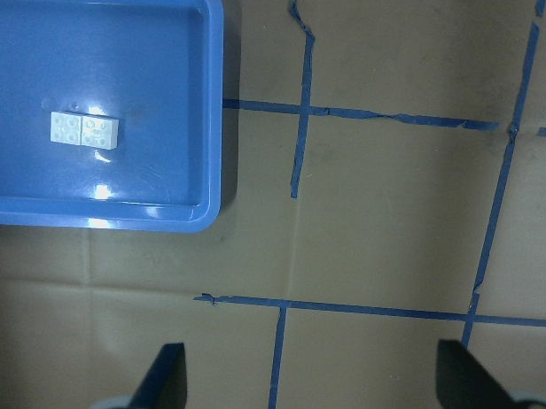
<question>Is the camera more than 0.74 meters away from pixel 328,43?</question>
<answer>no</answer>
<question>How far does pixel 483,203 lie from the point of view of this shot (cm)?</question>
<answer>48.3 centimeters</answer>
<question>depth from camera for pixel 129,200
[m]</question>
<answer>0.488 meters</answer>
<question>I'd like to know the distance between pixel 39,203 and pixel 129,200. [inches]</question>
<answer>4.1 inches</answer>
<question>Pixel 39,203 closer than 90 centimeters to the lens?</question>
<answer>yes</answer>
